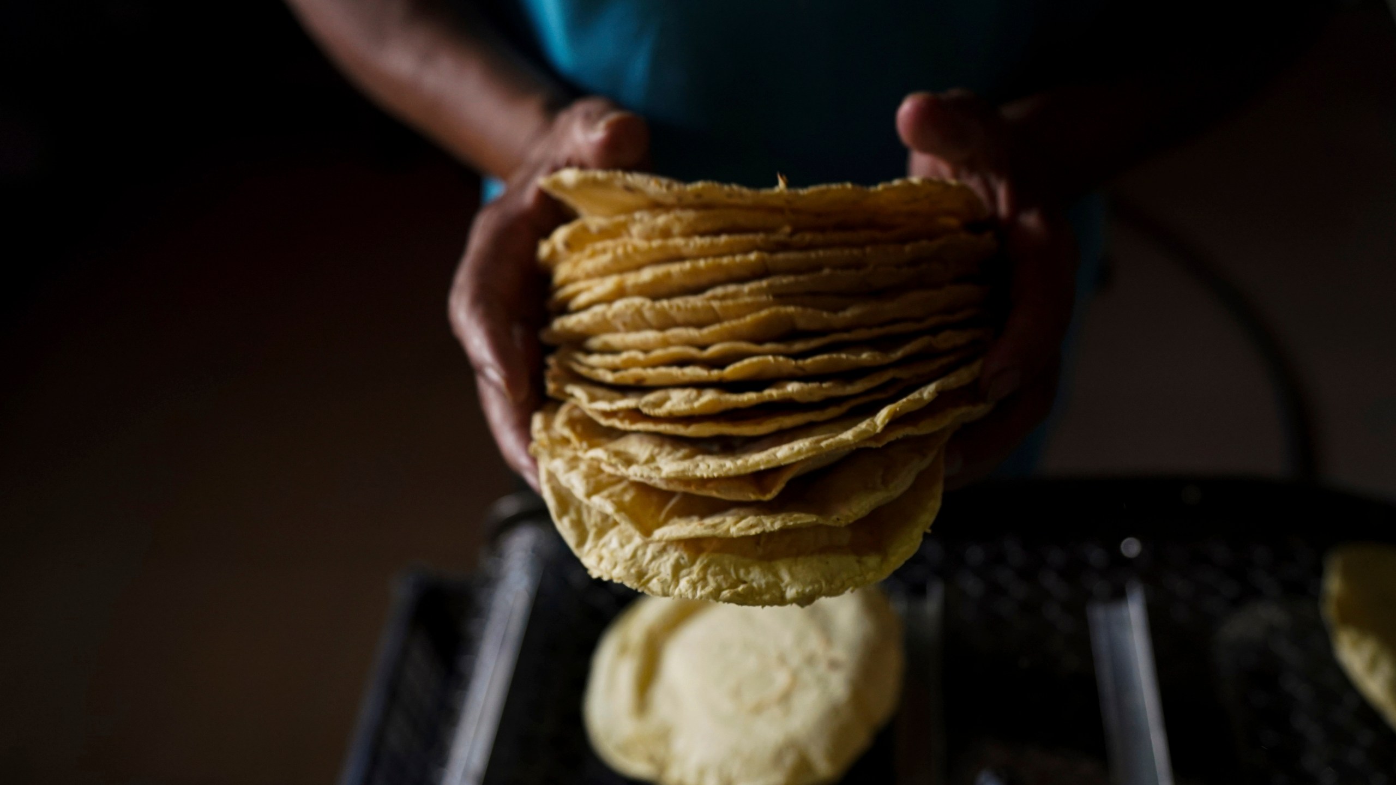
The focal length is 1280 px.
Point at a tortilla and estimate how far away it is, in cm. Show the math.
Location: (757, 199)
Edge pixels: (539, 182), (983, 203)
Size in pixels = √((983 - 539)² + (203 - 182)²) = 444 px
Real size ≈ 14.3 cm
Distance from the camera = focal length × real size / size in pixels = 1280 × 14.3 / 444 = 41.2 cm
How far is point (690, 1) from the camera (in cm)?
55.0
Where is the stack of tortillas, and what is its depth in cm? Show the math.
Location: (756, 379)
Edge pixels: (550, 505), (990, 236)
Size in pixels = √((990 - 550)² + (505 - 236)²) = 516 px
Real size ≈ 16.3 cm
Distance from the camera = focal length × real size / size in pixels = 1280 × 16.3 / 516 = 40.4 cm
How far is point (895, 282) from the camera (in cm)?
41.0
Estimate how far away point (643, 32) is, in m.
0.57
